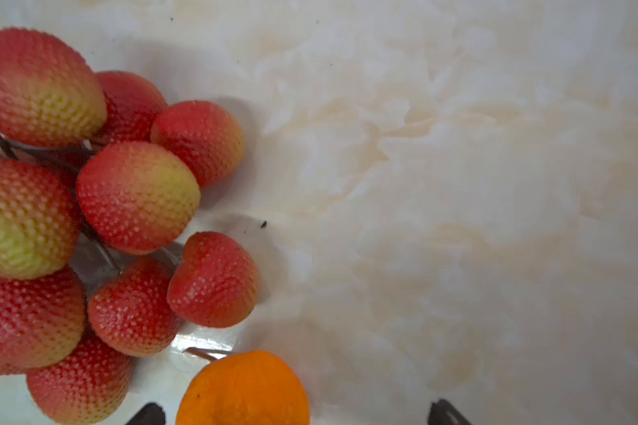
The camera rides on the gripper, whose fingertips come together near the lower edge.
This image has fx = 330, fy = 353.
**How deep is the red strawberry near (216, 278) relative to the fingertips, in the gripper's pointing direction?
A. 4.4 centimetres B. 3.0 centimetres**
A

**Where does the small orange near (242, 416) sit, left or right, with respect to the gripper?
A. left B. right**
A

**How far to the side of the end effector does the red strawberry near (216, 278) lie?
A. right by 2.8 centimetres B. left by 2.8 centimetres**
B

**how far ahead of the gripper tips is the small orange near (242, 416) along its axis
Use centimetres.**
1.4 centimetres

